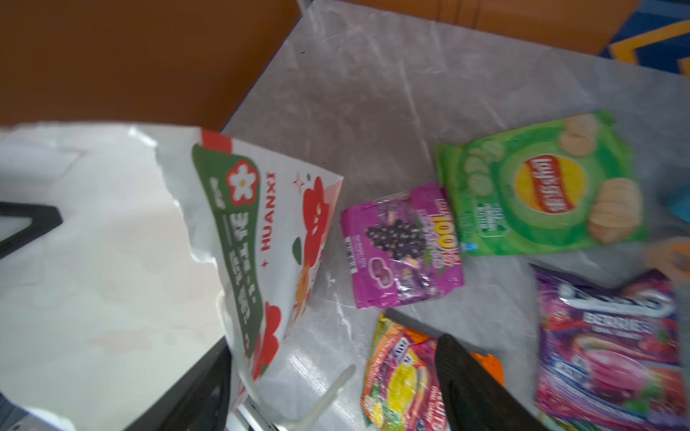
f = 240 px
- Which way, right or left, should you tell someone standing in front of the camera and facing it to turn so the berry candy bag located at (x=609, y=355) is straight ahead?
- left
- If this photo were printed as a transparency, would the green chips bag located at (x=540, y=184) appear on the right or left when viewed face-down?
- left
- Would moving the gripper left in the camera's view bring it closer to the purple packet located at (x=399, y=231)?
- no
